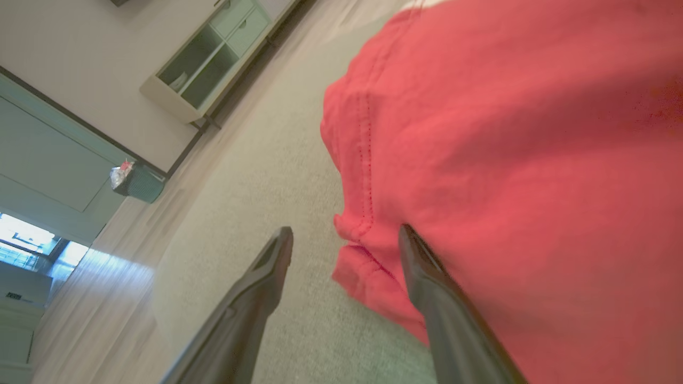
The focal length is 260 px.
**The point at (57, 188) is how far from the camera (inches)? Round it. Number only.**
68

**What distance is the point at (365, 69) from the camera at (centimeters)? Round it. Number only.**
12

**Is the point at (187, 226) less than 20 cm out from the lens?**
no

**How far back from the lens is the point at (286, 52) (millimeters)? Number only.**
1962

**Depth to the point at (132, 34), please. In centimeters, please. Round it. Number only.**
168

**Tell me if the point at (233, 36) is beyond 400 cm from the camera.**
no

